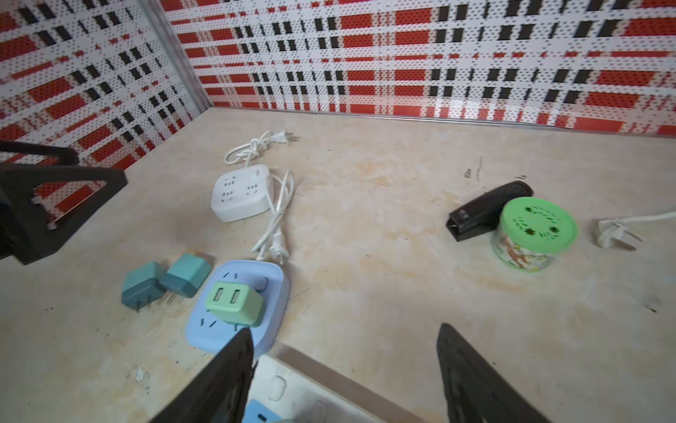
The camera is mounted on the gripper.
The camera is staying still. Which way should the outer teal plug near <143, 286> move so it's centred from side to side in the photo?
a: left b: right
b
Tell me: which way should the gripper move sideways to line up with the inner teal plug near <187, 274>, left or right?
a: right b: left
b
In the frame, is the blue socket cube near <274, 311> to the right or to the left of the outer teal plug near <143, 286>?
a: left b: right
b
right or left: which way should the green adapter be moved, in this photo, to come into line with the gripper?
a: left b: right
b
